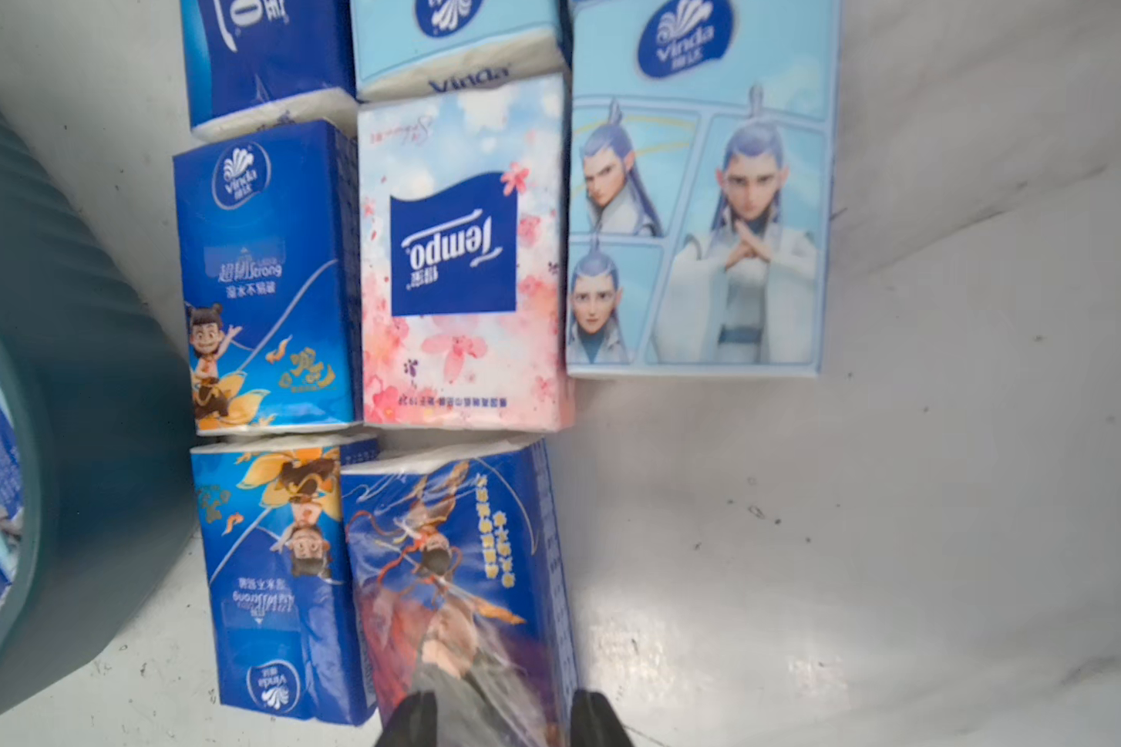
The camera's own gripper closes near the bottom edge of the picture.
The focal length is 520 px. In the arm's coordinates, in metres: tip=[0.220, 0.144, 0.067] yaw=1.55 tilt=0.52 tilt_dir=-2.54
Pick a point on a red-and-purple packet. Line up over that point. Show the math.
Red-and-purple packet: pixel (455, 590)
Spot straight below the gripper: (541, 653)
Error right in the picture ≈ -0.022 m
Error up in the picture ≈ 0.013 m
Picture right, in the arm's axes = (cos(yaw), sin(yaw)) = (cos(1.55), sin(1.55)) = (0.021, 1.000)
Picture up, in the arm's axes = (-sin(yaw), cos(yaw)) = (-1.000, 0.021)
Move = error right * picture right + error up * picture up = -0.022 * (0.021, 1.000) + 0.013 * (-1.000, 0.021) = (-0.013, -0.022) m
Target = tip + move = (0.220, 0.144) + (-0.013, -0.022) = (0.207, 0.122) m
Distance to move = sqrt((-0.013)^2 + (-0.022)^2) = 0.026 m
Lined up to begin with (within 0.02 m)? 0.026 >= 0.02, so no
